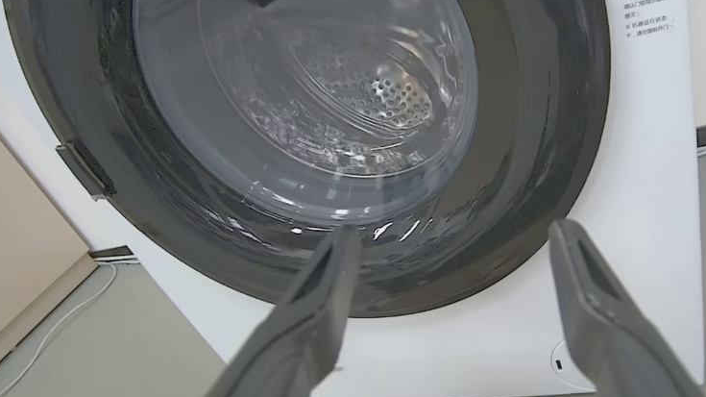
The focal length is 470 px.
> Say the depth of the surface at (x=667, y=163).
It's about 14.1 inches away.
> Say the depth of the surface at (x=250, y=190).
It's about 20.6 inches away.
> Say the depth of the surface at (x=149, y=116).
It's about 20.0 inches away.
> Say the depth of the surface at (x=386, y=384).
It's about 23.9 inches away.
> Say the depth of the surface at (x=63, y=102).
It's about 19.3 inches away.
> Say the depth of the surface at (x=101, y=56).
It's about 18.6 inches away.
